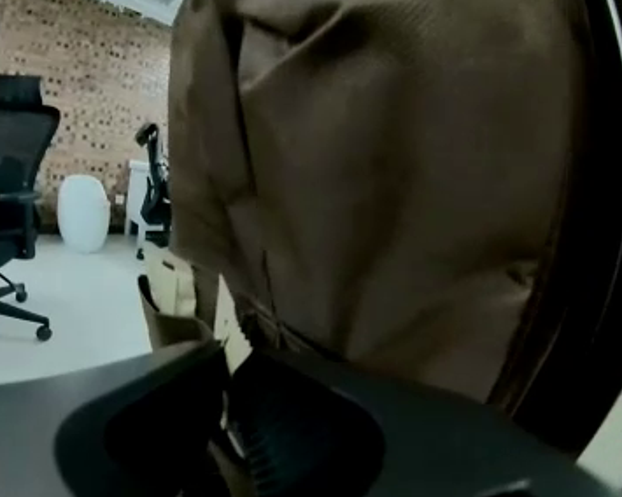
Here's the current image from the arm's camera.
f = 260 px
In camera coordinates, the point at (270, 128) has a depth of 86 mm.
The point at (91, 203) lies at roughly 1583 mm from the camera.
A string stretched from the point at (9, 48) to the point at (396, 191) would measure 2834 mm.
The picture puts the point at (209, 23) at a depth of 82 mm.
Along the camera's viewing axis, the point at (137, 298) is 1274 mm out.
